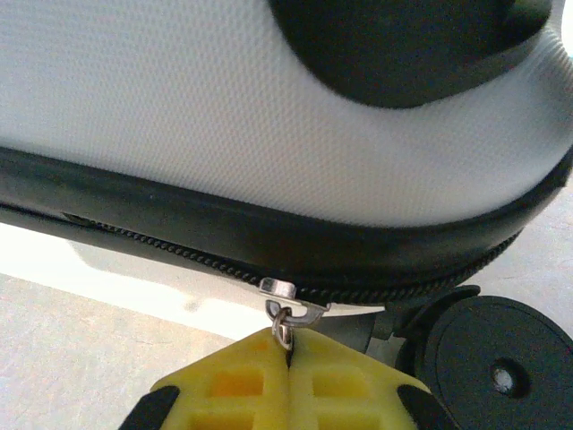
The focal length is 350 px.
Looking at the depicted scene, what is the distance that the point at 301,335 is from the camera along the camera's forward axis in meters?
0.085

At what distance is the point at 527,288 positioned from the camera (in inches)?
7.36

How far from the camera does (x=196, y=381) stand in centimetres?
6.6

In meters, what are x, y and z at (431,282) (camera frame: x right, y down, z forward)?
(0.026, 0.012, 0.061)

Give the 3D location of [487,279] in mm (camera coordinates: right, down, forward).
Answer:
(112, 35, 191)

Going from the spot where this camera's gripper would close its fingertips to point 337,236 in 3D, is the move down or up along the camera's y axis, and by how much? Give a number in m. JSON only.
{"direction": "up", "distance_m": 0.032}

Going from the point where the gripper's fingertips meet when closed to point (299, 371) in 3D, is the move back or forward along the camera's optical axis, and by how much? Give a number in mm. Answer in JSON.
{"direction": "back", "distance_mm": 24}

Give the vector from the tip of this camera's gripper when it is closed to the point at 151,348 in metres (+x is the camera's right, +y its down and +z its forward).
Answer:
(-0.064, 0.028, 0.075)

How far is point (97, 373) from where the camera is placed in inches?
6.33

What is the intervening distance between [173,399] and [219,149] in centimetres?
4.4

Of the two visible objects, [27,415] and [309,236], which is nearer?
[309,236]

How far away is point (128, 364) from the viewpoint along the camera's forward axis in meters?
0.163

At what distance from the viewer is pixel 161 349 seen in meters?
0.167

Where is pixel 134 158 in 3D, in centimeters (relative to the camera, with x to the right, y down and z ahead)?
(-2.2, -0.9, 5.3)

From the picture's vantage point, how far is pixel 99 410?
151mm

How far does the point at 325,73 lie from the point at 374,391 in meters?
0.054

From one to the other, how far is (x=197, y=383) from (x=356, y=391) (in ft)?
0.101

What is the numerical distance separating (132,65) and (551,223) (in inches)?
9.95

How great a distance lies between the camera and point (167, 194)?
0.177 feet

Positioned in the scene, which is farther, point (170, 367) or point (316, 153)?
point (170, 367)

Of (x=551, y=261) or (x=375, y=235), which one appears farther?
(x=551, y=261)

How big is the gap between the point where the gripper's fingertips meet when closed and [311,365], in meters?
0.022

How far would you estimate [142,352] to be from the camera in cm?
16.7

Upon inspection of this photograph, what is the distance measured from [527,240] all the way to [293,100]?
0.219 meters

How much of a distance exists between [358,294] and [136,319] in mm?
150

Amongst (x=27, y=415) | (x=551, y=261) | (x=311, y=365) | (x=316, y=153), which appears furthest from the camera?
(x=551, y=261)

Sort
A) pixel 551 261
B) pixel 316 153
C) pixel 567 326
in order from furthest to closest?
pixel 551 261
pixel 567 326
pixel 316 153
